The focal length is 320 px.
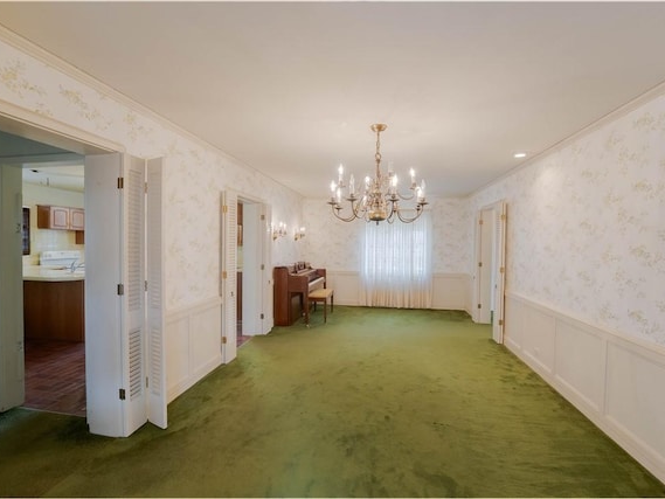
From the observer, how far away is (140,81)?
209cm

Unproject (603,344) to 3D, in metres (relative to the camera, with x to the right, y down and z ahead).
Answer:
(2.14, 0.75, 2.46)

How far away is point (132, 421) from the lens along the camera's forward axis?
239 centimetres

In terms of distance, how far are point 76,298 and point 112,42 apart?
4.00m

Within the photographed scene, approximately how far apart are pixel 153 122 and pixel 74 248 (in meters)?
5.59

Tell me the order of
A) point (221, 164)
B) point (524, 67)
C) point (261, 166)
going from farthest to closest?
point (261, 166) → point (221, 164) → point (524, 67)

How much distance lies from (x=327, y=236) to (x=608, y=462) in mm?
5858

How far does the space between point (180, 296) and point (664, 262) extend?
371cm

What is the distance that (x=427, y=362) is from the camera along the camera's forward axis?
380 cm

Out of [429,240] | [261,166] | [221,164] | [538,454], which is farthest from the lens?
[429,240]

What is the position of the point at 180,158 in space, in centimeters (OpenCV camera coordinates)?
(-143, -86, 302)

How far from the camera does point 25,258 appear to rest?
567 centimetres

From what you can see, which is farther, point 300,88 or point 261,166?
point 261,166

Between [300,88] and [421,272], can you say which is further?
[421,272]

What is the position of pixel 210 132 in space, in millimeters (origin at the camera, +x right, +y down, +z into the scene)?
(-1164, -1122, 3062)

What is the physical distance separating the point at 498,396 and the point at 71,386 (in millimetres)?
4118

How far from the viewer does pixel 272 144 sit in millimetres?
3357

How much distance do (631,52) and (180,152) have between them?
3.31 meters

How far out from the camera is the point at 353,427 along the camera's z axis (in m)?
2.47

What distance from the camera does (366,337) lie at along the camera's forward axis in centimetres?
481

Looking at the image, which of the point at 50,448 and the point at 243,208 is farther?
the point at 243,208

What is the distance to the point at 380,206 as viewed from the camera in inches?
111

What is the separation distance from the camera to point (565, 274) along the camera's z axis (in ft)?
10.0
